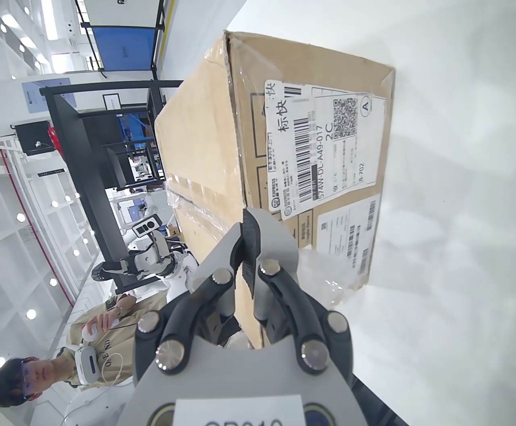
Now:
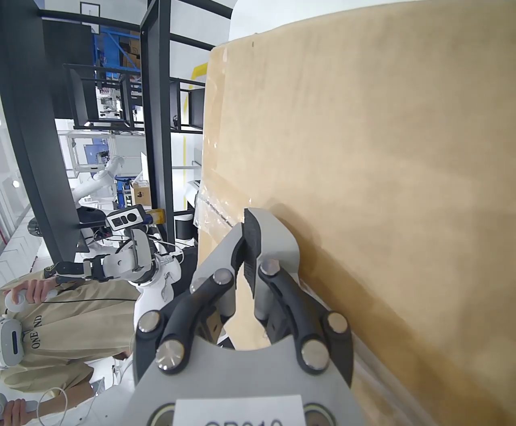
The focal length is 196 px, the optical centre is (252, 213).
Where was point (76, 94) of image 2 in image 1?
[115, 165]
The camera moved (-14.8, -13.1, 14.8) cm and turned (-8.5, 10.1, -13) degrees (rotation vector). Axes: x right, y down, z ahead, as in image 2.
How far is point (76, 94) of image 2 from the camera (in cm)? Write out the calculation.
Match in image 1: (115, 165)
Lens distortion: too large to triangulate
Estimated depth ≈ 113.8 cm
